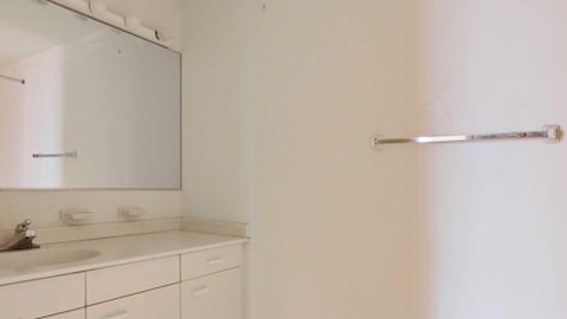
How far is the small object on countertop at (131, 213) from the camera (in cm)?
193.9
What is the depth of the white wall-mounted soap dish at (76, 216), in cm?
169.9
